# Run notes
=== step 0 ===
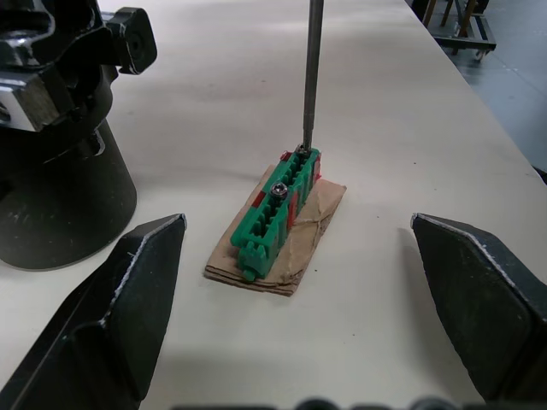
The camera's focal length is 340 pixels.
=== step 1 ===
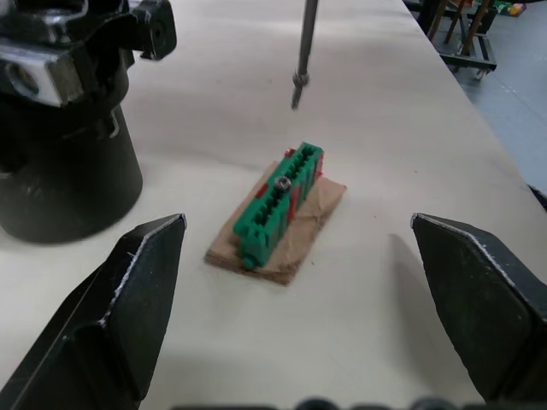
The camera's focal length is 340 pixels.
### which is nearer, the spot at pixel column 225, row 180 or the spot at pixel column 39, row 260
The spot at pixel column 39, row 260

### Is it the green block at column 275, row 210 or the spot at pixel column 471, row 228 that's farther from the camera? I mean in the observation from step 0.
The green block at column 275, row 210

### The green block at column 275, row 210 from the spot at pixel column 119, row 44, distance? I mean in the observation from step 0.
Approx. 5.7 cm

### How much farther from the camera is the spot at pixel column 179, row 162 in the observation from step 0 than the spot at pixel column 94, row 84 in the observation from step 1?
6.6 cm

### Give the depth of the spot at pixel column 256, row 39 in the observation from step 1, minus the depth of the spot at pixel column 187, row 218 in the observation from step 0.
11.3 cm

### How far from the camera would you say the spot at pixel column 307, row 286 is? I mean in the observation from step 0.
Approx. 9.9 cm

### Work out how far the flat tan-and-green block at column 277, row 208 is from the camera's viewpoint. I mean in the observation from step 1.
Approx. 10.0 cm

